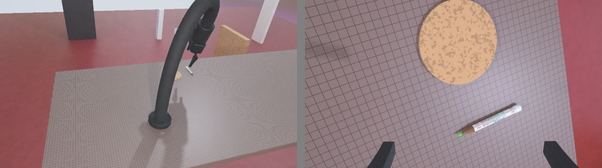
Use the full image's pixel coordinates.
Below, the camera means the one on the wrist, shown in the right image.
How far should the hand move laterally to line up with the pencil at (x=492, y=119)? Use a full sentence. The lateral shift required before the jaws line up with the pencil at (x=492, y=119) is 1.5 in right.
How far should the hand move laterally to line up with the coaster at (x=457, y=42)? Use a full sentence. The lateral shift required before the jaws line up with the coaster at (x=457, y=42) is 0.2 in left.
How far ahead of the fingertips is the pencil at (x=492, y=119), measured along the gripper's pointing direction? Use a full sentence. Ignoring sideways offset, the pencil at (x=492, y=119) is ahead of the fingertips along the gripper's pointing direction by 5.7 in.
